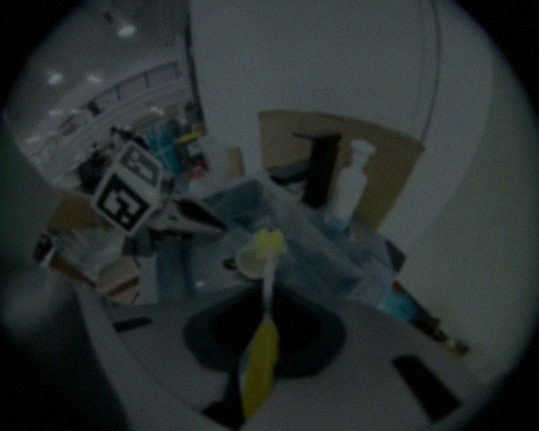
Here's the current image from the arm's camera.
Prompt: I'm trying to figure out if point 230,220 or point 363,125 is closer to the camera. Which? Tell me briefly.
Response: Out of point 230,220 and point 363,125, closest to the camera is point 363,125.

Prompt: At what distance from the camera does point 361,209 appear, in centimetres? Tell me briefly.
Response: The z-distance from the camera to point 361,209 is 28.2 centimetres.

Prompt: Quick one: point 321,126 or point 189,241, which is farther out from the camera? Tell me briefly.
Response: From the camera's viewpoint, the farther of point 189,241 and point 321,126 is point 321,126.

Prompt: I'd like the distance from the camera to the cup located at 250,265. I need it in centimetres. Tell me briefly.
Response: Measured from the camera, the cup located at 250,265 is 28.6 centimetres away.

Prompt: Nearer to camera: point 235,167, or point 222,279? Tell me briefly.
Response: Of point 235,167 and point 222,279, the lower depth value goes to point 222,279.

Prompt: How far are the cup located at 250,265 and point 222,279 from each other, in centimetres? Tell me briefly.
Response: The actual distance between the cup located at 250,265 and point 222,279 is close to 10.1 centimetres.

